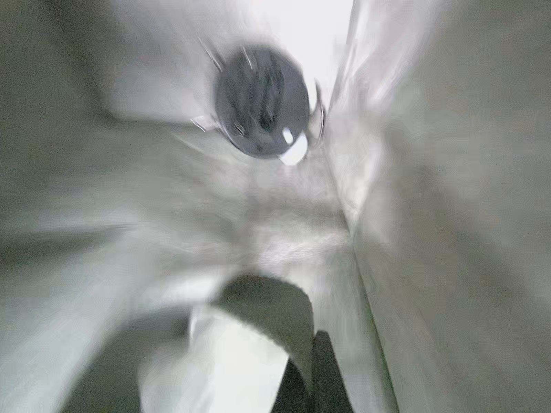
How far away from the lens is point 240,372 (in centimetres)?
7.7

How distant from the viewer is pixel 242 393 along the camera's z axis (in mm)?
82

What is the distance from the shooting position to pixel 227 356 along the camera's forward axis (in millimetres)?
169

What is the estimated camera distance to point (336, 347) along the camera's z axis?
0.643ft

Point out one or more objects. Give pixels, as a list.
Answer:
- dark round alarm clock [261, 104]

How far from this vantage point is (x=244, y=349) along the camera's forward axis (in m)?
0.163

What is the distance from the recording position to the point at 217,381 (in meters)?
0.169
